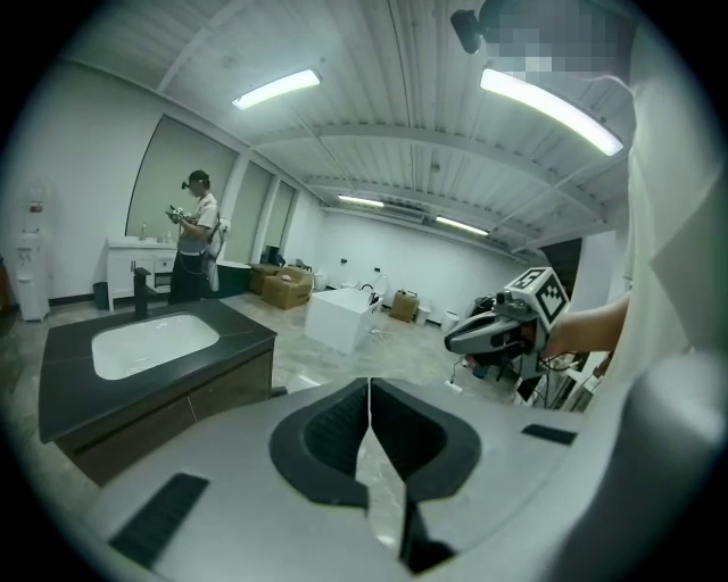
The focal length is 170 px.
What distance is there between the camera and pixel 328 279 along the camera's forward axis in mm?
5452

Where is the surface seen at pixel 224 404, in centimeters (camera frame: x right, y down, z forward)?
(-50.6, 40.2, 43.8)

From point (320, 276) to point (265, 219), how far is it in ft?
6.988

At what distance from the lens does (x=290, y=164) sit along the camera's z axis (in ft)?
10.346

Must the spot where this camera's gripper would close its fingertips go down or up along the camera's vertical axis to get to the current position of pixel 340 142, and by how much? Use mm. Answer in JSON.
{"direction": "up", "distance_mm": 2429}

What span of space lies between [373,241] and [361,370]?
400.3 centimetres

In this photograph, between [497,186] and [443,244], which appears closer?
[497,186]

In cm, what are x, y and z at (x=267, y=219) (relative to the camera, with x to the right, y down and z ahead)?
(-226.5, -162.9, 343.3)

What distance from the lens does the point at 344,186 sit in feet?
11.802

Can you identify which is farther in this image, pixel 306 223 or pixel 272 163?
pixel 306 223

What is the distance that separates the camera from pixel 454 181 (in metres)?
2.437

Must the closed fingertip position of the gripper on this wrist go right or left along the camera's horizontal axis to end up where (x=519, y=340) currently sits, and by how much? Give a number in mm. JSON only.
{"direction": "right", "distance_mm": 218}

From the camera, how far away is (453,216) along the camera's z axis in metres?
3.672

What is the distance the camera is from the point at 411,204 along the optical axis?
392.4cm

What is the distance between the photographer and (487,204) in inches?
105.82

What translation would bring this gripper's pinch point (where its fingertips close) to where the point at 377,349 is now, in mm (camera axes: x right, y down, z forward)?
(137, 812, 2346)

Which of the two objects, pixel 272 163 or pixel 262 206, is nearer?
pixel 272 163

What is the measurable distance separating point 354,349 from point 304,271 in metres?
2.037

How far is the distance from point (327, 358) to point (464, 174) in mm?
3270

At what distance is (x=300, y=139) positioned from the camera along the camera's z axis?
6.500 ft

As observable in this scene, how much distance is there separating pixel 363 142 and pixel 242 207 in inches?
104.46

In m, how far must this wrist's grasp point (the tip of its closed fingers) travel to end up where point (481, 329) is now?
0.191

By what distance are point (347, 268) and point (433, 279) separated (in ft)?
8.563

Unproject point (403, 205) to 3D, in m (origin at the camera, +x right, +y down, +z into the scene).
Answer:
(0.910, -2.185, 4.035)

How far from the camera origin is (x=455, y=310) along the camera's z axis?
4.638 metres

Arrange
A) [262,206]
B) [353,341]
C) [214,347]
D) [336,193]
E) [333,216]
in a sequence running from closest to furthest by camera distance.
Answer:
[214,347], [353,341], [262,206], [336,193], [333,216]

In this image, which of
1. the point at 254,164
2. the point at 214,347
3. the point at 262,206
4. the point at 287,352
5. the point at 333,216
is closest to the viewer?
the point at 214,347
